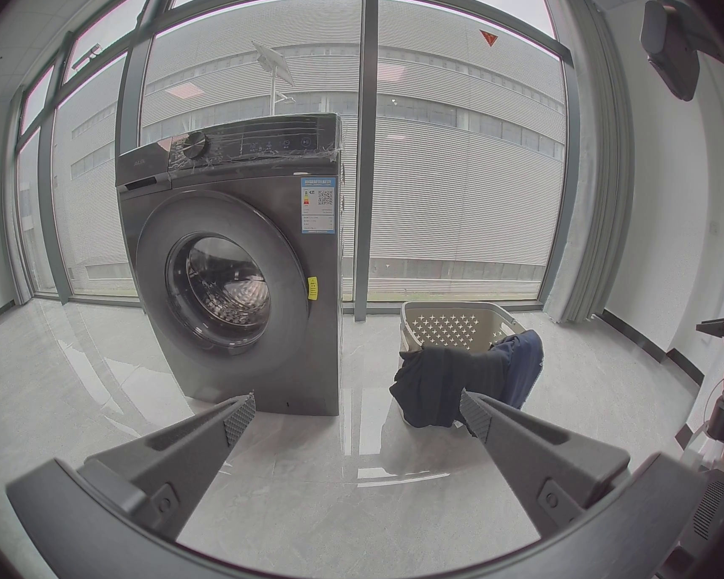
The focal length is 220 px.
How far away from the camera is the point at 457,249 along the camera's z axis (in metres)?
1.30

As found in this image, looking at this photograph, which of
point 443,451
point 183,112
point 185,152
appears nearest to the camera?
point 185,152

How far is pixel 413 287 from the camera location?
1378mm

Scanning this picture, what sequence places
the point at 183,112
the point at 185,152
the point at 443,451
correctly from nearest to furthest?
1. the point at 185,152
2. the point at 443,451
3. the point at 183,112

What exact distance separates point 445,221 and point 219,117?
141.9 cm

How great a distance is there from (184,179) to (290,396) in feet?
2.10

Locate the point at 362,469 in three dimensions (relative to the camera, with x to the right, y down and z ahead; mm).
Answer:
(7, 510, 514)

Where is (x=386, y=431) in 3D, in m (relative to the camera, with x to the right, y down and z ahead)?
(0.082, 0.459, 0.637)

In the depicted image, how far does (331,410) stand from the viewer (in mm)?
653

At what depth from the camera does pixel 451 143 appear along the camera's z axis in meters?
1.04

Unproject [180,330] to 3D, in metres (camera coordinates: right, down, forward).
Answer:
(-0.504, 0.116, 0.495)

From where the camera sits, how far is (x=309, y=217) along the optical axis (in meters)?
0.41

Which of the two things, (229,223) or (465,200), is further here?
(465,200)

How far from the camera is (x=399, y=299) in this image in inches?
55.16

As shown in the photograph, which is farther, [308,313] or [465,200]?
[465,200]

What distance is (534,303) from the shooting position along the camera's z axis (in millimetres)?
1462

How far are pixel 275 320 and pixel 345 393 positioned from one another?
46.2 centimetres

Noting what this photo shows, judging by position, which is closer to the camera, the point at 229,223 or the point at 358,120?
the point at 229,223

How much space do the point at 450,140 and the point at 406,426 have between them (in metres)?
1.38

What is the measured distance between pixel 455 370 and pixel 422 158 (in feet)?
3.55

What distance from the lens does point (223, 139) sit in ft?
1.09

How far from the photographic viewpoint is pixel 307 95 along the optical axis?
34.17 inches

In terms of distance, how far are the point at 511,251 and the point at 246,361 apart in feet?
5.39
